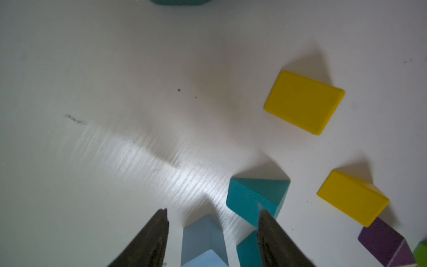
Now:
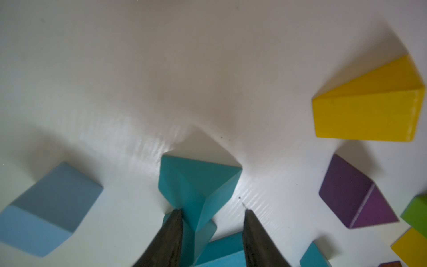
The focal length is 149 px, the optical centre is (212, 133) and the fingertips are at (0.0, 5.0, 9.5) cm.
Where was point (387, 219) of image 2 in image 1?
[411, 262]
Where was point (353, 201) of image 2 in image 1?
[388, 248]
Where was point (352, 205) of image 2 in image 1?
[387, 250]
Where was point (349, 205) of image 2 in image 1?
[385, 250]
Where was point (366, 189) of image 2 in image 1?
[398, 242]
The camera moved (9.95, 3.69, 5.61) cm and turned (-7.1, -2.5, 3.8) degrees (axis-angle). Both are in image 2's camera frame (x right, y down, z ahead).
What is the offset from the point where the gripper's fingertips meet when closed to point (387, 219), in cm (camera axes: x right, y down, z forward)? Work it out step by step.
In image 1: (411, 262)
Lens distortion: small
Without the rotation = (411, 262) rotated by (7.1, 2.5, -3.8) degrees = (418, 226)
Parallax in x = 418 - 387 = 31 px
Pixels from centre = 418 - 212 = 206 px
Depth = (focal length * move right - pixels from centre * move ahead) / parallax = (149 * 9.95 - 206 * 5.61) / 31 = (1482.55 - 1155.66) / 31 = 326.89 / 31 = 10.5 cm
Right of the camera ~ 12.3 cm
Down from the camera ~ 5.7 cm
From the fingertips = (right, down, depth) - fingertips = (12.3, 5.7, 10.5) - (0.0, 5.0, 9.5) = (12.3, 0.7, 1.0) cm
Would the fingertips close on that exact spot? no
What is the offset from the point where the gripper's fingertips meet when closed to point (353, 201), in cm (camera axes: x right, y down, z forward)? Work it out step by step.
In image 1: (388, 248)
Lens distortion: small
Without the rotation = (388, 248) rotated by (7.1, 2.5, -3.8) degrees = (396, 215)
Parallax in x = 396 - 353 = 43 px
Pixels from centre = 396 - 212 = 184 px
Depth = (focal length * move right - pixels from centre * move ahead) / parallax = (149 * 9.95 - 184 * 5.61) / 43 = (1482.55 - 1032.24) / 43 = 450.31 / 43 = 10.5 cm
Right of the camera ~ 9.9 cm
Down from the camera ~ 4.5 cm
From the fingertips = (right, down, depth) - fingertips = (9.9, 4.5, 10.5) - (0.0, 5.0, 9.5) = (9.9, -0.5, 1.0) cm
Would the fingertips close on that exact spot? no
